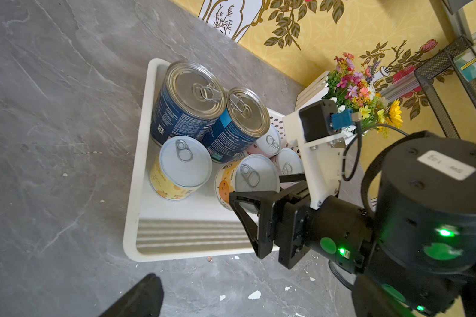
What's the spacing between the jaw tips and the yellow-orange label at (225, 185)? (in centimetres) 18.3 centimeters
